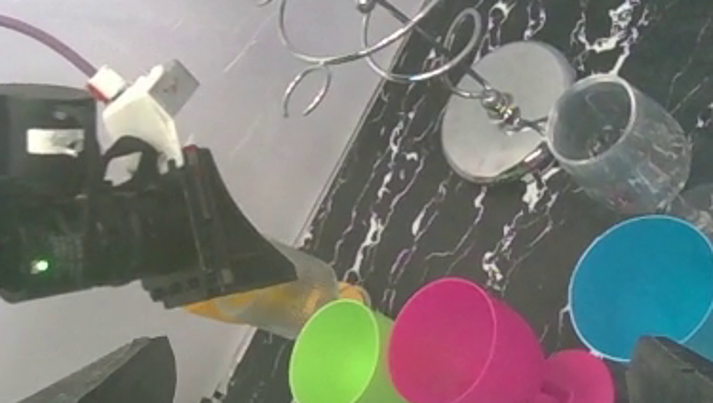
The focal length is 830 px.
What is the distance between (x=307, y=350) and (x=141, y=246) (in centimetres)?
14.8

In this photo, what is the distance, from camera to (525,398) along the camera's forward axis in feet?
1.70

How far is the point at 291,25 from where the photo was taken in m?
0.91

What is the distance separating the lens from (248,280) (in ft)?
1.88

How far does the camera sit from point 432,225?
0.78m

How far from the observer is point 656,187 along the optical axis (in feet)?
1.70

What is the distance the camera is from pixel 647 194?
1.712 feet

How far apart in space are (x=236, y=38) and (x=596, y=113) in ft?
1.58

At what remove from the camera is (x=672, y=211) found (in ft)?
1.99

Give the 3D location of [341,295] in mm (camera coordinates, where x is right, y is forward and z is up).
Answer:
(-14, 815, -94)

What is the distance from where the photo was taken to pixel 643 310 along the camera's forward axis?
0.48 meters

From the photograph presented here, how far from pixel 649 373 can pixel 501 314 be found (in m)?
0.36

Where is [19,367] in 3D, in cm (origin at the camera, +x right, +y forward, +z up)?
(-33.3, 83.2, -16.6)

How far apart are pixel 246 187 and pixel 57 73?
23.5 cm

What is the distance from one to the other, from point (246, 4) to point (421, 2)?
19.4 centimetres

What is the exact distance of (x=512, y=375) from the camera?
494 millimetres

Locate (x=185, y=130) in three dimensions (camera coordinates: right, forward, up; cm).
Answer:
(-17.4, 86.7, 7.2)
